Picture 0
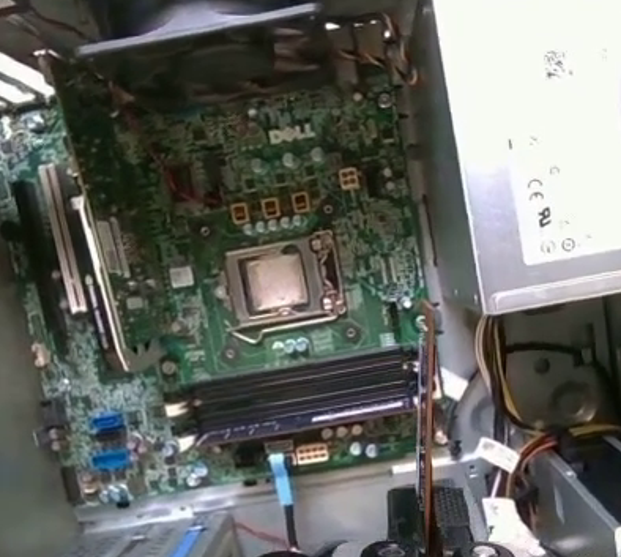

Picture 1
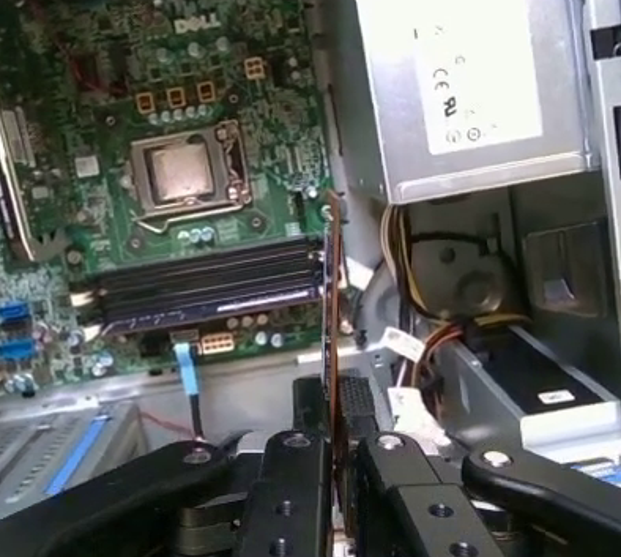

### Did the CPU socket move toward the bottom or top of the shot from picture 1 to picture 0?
bottom

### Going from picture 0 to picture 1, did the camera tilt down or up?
down

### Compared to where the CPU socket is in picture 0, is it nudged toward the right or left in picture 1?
left

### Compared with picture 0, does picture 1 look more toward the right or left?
right

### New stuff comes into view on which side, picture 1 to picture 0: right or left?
left

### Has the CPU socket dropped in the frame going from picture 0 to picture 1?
no

